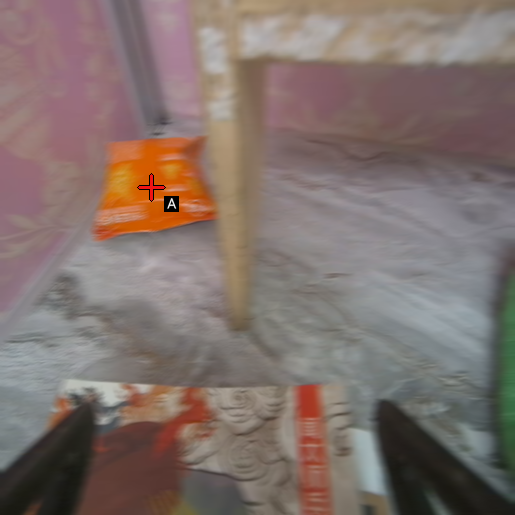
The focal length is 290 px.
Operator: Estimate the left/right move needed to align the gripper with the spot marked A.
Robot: Should be 8.8cm to the left.
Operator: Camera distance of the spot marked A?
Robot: Roughly 30.6cm.
